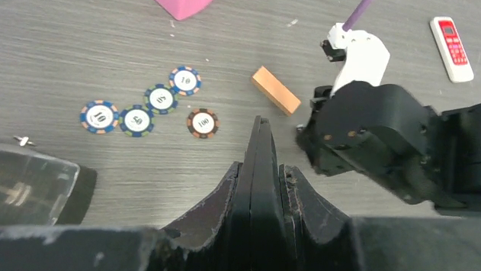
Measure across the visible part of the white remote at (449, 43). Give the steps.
Real span ~ 13.7 cm
Endpoints: (439, 16), (463, 81)
Span in pixels = sqrt((463 - 439)**2 + (81 - 16)**2) = 69 px
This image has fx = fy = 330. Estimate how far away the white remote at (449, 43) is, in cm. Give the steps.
Depth = focal length * real span / span in pixels = 330 * 13.7 / 69 = 65.5 cm
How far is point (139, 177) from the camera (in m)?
0.38
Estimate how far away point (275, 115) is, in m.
0.47
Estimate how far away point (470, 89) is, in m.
0.65
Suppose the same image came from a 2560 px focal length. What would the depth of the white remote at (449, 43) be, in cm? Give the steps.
Depth = focal length * real span / span in pixels = 2560 * 13.7 / 69 = 508.3 cm
